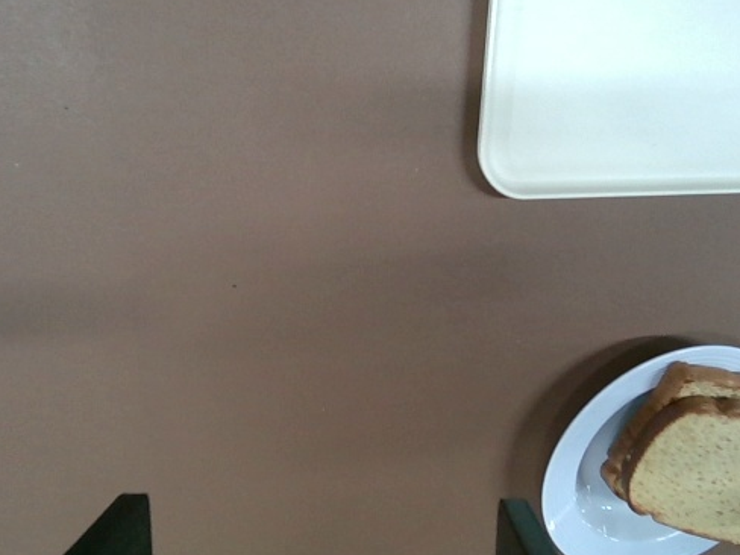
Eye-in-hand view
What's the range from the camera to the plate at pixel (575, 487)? The picture puts the plate at pixel (575, 487) at a depth of 46.6 centimetres.
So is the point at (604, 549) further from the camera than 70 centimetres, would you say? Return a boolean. False
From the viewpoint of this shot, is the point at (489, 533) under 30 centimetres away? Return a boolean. False
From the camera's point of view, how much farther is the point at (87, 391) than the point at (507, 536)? Along the optical axis, the point at (87, 391) is offset behind the point at (507, 536) by 24.7 centimetres.
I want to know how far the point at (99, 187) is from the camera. Measured from the camera, the point at (99, 187) is 34.4 centimetres away.
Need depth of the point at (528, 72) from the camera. Along the camera's viewing axis, the point at (528, 72) is 36.7 centimetres out.
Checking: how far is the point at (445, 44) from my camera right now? Relative to the camera, the point at (445, 44) sits at a depth of 35.4 centimetres.
